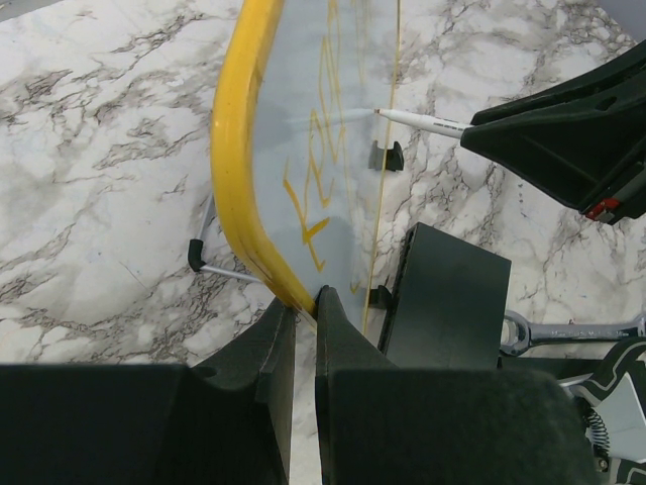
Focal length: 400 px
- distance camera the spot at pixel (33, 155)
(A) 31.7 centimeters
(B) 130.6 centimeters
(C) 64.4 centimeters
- A
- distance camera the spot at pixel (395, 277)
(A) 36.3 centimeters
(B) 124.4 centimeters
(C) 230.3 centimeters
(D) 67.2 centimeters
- A
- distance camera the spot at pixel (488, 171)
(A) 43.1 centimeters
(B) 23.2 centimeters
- A
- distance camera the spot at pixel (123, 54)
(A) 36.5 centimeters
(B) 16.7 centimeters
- A
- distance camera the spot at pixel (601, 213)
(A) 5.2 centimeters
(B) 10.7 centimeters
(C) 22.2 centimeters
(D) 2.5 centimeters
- C
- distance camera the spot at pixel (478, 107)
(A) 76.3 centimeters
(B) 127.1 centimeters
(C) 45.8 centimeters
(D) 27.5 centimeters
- C
